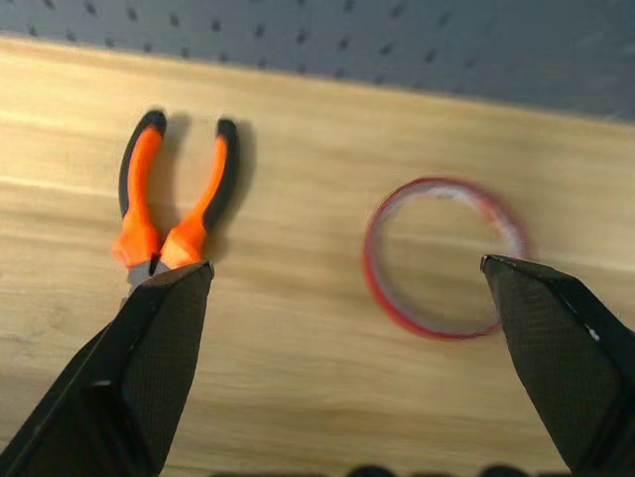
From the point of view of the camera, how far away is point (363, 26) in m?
0.20

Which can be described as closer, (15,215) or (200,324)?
(200,324)

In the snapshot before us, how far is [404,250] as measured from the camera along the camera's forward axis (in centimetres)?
21.6

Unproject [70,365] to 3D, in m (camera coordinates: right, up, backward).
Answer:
(-0.040, -0.021, -0.064)

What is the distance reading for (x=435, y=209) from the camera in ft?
0.74

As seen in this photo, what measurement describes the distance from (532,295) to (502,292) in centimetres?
1.4

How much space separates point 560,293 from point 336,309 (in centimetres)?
13.4

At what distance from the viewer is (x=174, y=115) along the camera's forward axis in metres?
0.23

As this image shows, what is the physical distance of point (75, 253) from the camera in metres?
0.20

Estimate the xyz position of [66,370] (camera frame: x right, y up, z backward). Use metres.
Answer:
(-0.040, -0.021, -0.062)

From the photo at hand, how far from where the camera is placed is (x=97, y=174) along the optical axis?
0.714 ft

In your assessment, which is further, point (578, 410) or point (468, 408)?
point (468, 408)

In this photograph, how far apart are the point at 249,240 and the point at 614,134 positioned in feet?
0.80

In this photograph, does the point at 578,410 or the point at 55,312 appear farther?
the point at 55,312

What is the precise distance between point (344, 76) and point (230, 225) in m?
0.11

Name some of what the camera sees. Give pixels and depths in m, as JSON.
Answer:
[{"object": "tape", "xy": [444, 256], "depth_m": 0.217}]

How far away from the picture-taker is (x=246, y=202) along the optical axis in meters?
0.22

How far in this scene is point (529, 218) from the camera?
229 mm
